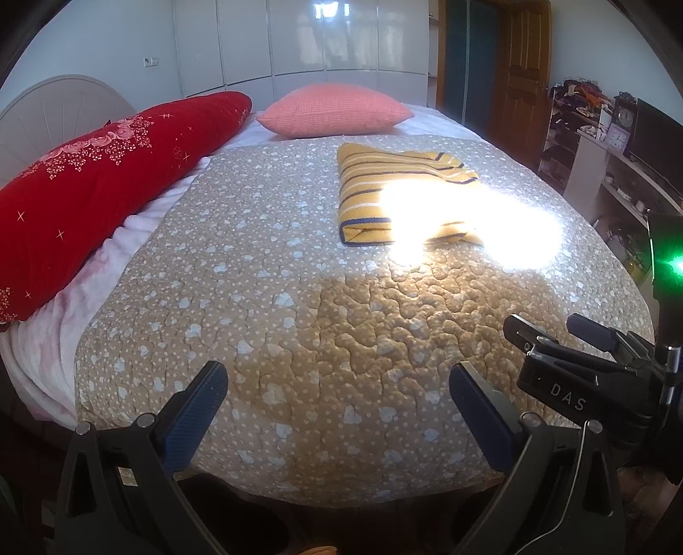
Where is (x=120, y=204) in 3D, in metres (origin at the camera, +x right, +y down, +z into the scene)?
(-0.437, -0.165, 0.375)

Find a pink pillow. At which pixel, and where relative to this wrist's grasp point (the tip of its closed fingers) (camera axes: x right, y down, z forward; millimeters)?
[333, 111], offset (-11, -505, 464)

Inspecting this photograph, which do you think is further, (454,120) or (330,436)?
(454,120)

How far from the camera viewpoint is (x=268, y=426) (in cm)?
17.5

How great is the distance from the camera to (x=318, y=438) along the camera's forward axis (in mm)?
171

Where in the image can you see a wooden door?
(521, 73)

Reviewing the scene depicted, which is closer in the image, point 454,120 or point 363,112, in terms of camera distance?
point 363,112

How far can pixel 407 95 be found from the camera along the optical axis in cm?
181.3

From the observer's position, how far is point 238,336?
22.2 centimetres

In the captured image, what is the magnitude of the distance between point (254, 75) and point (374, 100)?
5.856 feet

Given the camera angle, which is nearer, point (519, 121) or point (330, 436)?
point (330, 436)

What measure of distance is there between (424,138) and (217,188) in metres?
0.578

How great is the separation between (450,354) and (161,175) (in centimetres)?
63.4

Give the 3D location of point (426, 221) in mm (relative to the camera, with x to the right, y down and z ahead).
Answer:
(101, -75, 283)

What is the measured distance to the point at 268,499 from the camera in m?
0.150

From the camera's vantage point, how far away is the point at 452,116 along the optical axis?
8.868 feet

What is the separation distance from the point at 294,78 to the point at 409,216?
86.02 inches

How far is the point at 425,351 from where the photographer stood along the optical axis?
0.687 feet

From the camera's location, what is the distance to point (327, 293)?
0.854ft

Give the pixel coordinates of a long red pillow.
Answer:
(98,171)
